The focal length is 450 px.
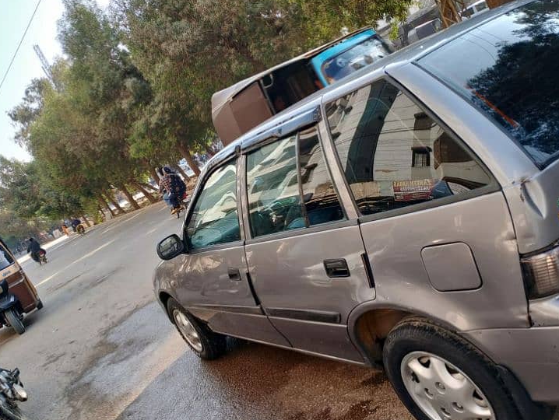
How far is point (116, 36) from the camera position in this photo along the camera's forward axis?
2664cm

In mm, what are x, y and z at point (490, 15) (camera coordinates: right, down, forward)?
(1165, -1078, 2447)

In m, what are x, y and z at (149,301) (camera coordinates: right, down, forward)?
(-2.22, 1.56, 7.63)

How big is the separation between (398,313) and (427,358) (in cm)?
25

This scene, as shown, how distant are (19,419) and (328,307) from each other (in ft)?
12.8

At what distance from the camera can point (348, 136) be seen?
2.27 meters

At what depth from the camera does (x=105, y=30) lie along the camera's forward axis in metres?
27.4

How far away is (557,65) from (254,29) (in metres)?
16.4

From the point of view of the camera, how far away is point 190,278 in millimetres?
3748

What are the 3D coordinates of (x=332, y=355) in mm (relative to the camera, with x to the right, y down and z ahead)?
(327, 906, 2762)

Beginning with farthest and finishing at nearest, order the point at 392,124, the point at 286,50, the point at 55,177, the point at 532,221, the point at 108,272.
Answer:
the point at 55,177
the point at 286,50
the point at 108,272
the point at 392,124
the point at 532,221

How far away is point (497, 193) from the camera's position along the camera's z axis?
5.45 ft

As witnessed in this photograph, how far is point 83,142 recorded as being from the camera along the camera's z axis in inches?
1333

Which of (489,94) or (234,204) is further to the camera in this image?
(234,204)

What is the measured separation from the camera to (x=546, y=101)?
1.87 m

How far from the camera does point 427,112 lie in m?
1.90

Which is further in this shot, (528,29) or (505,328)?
(528,29)

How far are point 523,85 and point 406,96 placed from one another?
1.63ft

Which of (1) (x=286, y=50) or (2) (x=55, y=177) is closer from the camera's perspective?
(1) (x=286, y=50)

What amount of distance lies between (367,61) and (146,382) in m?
6.05

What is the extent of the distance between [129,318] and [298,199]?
5.50 metres

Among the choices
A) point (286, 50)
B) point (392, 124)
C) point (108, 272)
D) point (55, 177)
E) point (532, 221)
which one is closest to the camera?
point (532, 221)

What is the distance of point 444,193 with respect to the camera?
1863 millimetres
